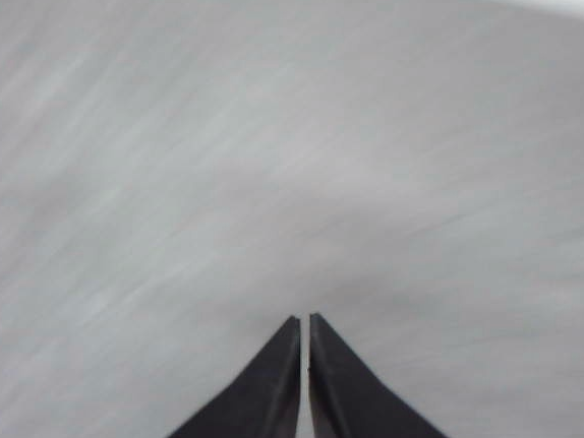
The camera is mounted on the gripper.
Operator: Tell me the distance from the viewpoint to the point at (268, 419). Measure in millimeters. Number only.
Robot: 75
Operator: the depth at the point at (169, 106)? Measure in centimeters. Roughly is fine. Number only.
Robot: 41
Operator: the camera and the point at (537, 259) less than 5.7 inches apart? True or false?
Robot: false
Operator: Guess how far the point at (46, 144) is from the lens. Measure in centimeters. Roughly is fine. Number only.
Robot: 39
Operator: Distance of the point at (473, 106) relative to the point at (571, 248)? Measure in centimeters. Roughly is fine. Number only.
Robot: 15
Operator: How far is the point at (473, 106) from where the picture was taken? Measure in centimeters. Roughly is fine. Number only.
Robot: 42
